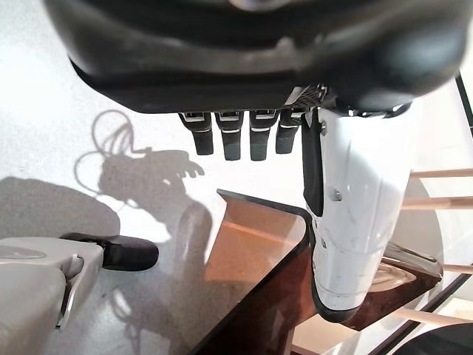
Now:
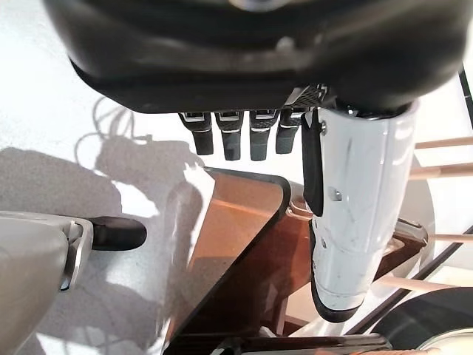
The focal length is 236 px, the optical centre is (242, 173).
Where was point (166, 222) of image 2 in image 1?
[178, 242]
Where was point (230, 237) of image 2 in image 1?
[240, 260]
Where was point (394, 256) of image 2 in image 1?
[406, 289]
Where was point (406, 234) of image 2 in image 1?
[420, 267]
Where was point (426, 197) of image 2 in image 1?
[434, 225]
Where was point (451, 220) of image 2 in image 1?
[461, 252]
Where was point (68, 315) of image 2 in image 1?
[76, 336]
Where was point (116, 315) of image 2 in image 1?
[123, 338]
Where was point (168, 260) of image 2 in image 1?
[178, 282]
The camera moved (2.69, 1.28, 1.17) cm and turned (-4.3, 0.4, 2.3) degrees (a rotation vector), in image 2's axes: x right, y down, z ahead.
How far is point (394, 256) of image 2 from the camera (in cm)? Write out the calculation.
Match in image 1: (406, 289)
Lens distortion: small
With the camera's turn undone = (406, 289) rotated by (4.3, -0.4, -2.3) degrees = (402, 261)
Parallax in x = 402 − 394 = 8 px, too small to triangulate
Estimated depth ≈ 38.6 cm
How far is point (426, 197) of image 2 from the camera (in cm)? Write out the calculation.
Match in image 1: (434, 225)
Lens distortion: small
With the camera's turn undone = (434, 225) rotated by (4.3, -0.4, -2.3) degrees = (430, 199)
Parallax in x = 430 − 426 = 4 px, too small to triangulate
Estimated depth ≈ 99.1 cm
